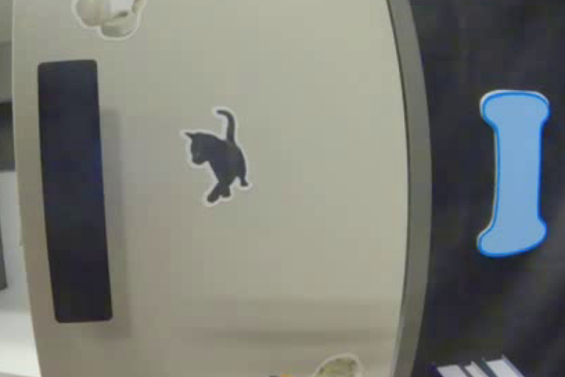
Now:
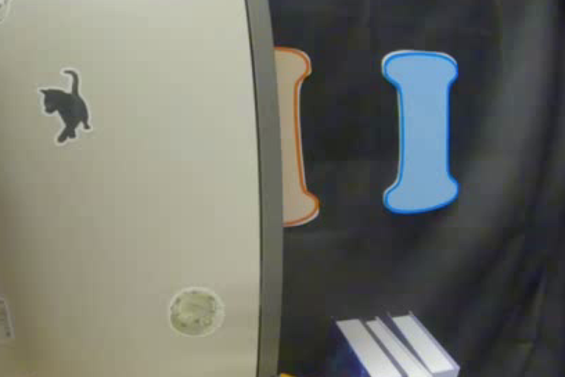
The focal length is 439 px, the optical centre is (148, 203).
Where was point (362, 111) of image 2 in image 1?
[461, 154]
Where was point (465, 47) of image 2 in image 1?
[555, 85]
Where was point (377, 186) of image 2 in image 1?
[472, 230]
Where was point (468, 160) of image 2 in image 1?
[557, 200]
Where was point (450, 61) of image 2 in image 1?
[542, 100]
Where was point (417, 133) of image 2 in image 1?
[511, 175]
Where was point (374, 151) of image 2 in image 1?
[471, 195]
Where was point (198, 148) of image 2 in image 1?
[354, 205]
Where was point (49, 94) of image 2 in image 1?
[197, 139]
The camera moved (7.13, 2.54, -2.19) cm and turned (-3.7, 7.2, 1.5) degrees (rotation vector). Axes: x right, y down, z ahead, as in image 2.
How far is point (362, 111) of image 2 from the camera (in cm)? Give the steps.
Match in image 1: (461, 154)
Lens distortion: too large to triangulate
Estimated depth ≈ 62.6 cm
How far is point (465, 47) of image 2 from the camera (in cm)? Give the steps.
Match in image 1: (555, 85)
Lens distortion: too large to triangulate
Estimated depth ≈ 55.9 cm
